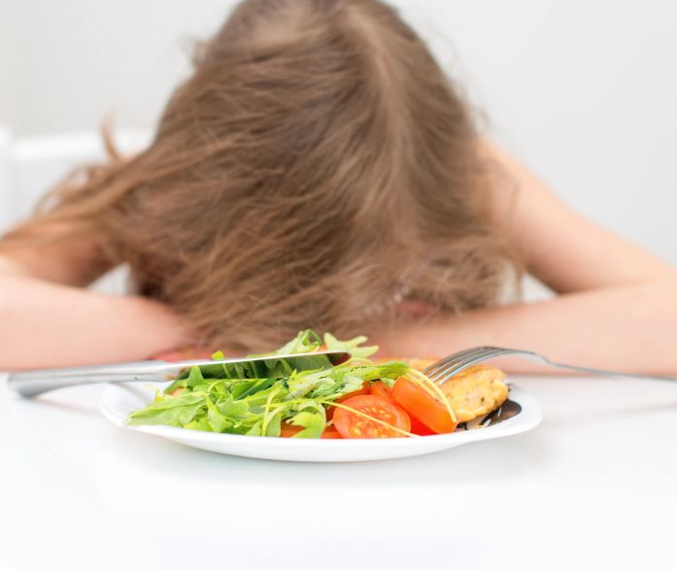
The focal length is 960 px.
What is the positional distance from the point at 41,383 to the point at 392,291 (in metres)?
0.42

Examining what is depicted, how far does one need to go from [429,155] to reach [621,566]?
78 centimetres

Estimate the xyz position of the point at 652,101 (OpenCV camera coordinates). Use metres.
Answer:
(0.95, -0.56, 2.91)

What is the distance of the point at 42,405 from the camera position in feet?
2.84

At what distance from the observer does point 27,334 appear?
3.63 ft

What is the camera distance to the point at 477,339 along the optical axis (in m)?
1.10

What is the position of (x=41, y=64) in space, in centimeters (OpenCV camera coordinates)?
(-96, -71, 306)

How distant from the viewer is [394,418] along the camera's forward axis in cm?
65

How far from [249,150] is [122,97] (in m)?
2.08

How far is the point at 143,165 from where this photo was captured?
130cm

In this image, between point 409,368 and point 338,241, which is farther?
point 338,241

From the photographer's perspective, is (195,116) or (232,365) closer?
(232,365)

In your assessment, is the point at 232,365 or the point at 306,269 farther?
the point at 306,269

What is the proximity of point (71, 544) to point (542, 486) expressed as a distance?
1.00 ft

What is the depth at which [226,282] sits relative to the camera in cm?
113

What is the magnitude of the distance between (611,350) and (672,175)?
2.01 metres

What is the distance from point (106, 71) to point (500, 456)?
266cm

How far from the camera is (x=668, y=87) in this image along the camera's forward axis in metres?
2.90

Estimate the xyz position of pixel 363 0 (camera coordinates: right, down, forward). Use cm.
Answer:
(3, -39, 129)

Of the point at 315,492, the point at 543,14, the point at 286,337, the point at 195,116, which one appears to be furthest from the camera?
the point at 543,14

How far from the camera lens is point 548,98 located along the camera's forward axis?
2975mm

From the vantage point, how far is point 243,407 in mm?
645

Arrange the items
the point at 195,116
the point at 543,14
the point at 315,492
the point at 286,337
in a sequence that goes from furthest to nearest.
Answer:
the point at 543,14 > the point at 195,116 > the point at 286,337 > the point at 315,492
